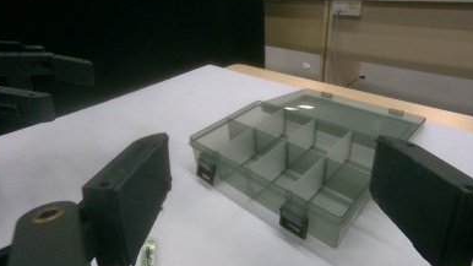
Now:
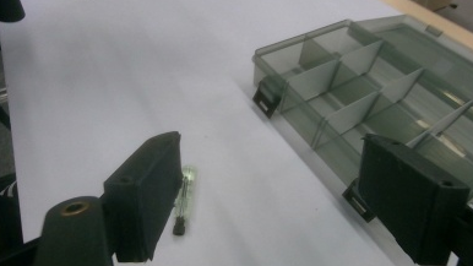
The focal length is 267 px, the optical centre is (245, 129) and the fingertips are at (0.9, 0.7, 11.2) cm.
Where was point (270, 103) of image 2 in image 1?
[209, 173]
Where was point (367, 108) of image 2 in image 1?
[284, 156]
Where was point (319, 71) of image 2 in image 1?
[241, 139]
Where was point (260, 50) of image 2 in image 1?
[194, 136]
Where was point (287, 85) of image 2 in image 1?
[217, 154]
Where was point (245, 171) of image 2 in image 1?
[199, 229]
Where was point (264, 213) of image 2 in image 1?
[219, 258]
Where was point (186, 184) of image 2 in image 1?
[149, 253]
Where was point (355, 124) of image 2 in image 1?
[282, 171]
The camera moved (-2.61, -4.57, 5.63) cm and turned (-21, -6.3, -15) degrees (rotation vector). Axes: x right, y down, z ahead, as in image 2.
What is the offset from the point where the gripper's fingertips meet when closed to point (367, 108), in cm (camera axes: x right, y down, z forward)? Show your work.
Match in image 1: (284, 156)
Lens distortion: small
Corrected for the turn = (284, 156) rotated by (21, 6.3, 15) degrees = (320, 71)
Disparity in x = 320 - 367 = -47 px
Pixels from centre = 320 - 245 = 75 px
Depth = (focal length × move right - pixels from centre × move ahead) / disparity = (267 × (-2.61) - 75 × 5.63) / (-47) = (-696.87 - 422.25) / (-47) = -1119.12 / (-47) = 23.8 cm
Right of the camera = (x - centre x) × depth / focal length = (367 - 245) × 23.8 / 267 = 10.9 cm
Down from the camera = (y - centre y) × depth / focal length = (108 - 129) × 23.8 / 267 = -1.9 cm
Offset = (right, down, depth) - fingertips = (10.9, -1.9, 23.8) - (0.9, 0.7, 11.2) = (10.0, -2.6, 12.6) cm
Would the fingertips close on that exact spot? no
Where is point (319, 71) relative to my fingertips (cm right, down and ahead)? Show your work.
Match in image 1: (241, 139)
Lens distortion: small
Corrected for the turn = (241, 139) rotated by (21, 6.3, 15) degrees = (282, 41)
Disparity in x = 282 - 319 = -37 px
Pixels from centre = 282 - 245 = 37 px
Depth = (focal length × move right - pixels from centre × move ahead) / disparity = (267 × (-2.61) - 37 × 5.63) / (-37) = (-696.87 - 208.31) / (-37) = -905.18 / (-37) = 24.5 cm
Right of the camera = (x - centre x) × depth / focal length = (319 - 245) × 24.5 / 267 = 6.8 cm
Down from the camera = (y - centre y) × depth / focal length = (71 - 129) × 24.5 / 267 = -5.3 cm
Offset = (right, down, depth) - fingertips = (6.8, -5.3, 24.5) - (0.9, 0.7, 11.2) = (5.9, -6.0, 13.3) cm
Would the fingertips close on that exact spot? no
